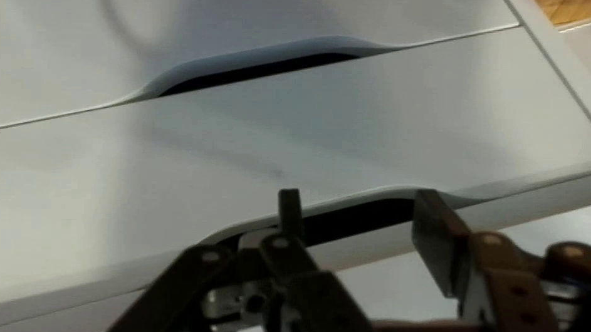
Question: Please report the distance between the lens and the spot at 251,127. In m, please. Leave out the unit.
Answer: 0.234

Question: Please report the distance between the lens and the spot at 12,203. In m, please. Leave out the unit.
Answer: 0.203

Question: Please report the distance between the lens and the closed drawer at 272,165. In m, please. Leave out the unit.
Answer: 0.225

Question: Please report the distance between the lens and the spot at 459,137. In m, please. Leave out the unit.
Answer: 0.241

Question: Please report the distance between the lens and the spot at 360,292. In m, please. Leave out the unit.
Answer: 0.186

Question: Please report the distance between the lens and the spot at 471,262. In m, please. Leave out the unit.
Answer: 0.118

